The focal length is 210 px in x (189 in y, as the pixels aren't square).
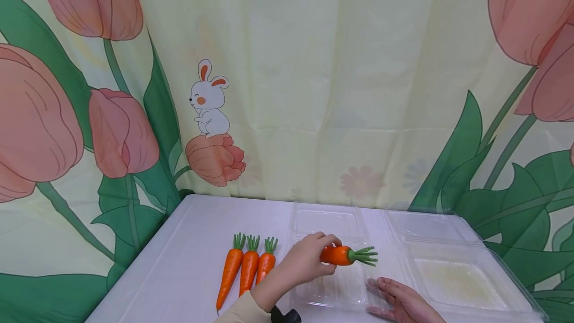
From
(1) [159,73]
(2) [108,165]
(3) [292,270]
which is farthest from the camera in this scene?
(1) [159,73]

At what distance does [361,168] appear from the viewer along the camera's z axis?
0.689 metres

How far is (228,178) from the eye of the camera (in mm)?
787

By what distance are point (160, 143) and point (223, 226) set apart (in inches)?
15.18

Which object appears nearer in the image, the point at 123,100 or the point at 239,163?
the point at 123,100

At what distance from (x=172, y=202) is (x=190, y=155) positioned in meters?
0.206

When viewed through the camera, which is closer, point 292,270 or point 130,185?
point 292,270

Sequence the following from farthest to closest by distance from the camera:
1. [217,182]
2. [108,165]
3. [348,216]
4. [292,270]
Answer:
[217,182]
[348,216]
[108,165]
[292,270]

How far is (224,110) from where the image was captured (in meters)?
0.646

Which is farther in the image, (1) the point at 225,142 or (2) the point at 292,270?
(1) the point at 225,142

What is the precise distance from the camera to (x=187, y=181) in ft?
2.736

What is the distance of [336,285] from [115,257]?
580 mm

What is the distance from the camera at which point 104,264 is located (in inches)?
20.50

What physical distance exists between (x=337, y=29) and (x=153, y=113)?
0.596m

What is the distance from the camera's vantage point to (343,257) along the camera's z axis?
438mm

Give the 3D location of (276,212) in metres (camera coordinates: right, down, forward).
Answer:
(-0.027, 0.193, 0.727)

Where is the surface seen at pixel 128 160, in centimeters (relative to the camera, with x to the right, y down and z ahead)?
(-46.0, -0.3, 61.6)

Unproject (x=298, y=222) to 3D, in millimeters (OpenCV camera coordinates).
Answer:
(48, 221, 685)

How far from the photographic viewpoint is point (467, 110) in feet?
1.785

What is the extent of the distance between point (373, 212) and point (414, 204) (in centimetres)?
15.4

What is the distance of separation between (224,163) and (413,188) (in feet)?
2.165

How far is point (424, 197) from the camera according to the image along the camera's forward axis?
711 millimetres

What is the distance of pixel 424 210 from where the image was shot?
28.66 inches
